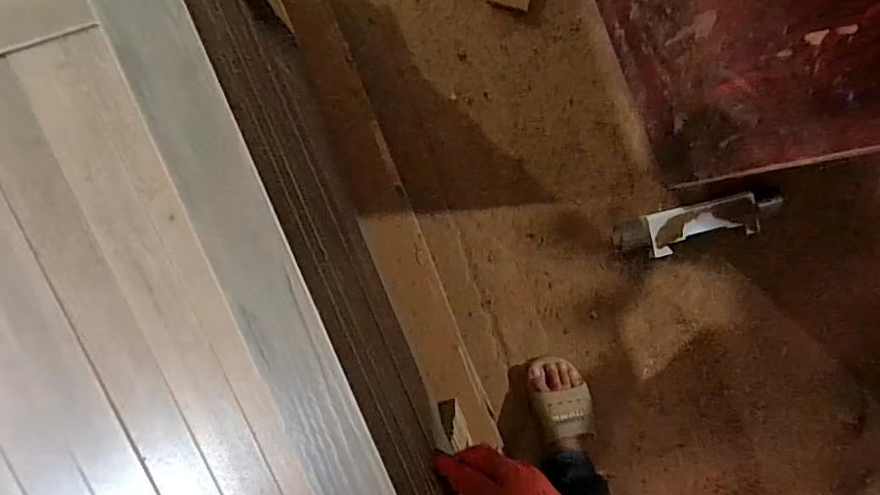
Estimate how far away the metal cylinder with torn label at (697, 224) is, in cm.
94.4
